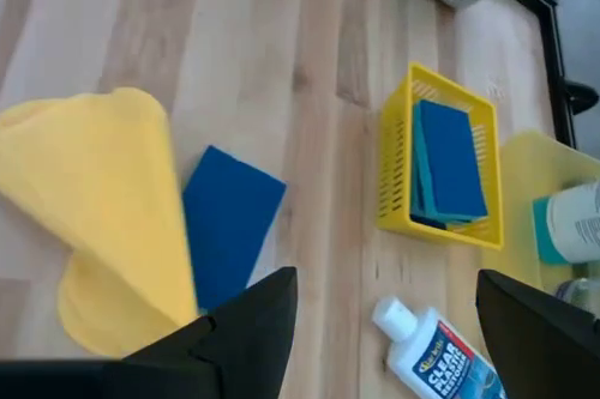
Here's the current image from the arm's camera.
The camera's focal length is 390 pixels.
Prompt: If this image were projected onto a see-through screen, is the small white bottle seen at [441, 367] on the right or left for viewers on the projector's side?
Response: right

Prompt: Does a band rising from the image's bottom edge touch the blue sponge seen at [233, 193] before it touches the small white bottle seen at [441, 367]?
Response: no

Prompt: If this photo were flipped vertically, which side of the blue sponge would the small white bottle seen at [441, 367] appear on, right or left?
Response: right

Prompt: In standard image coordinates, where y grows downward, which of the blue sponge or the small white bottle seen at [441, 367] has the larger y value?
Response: the small white bottle

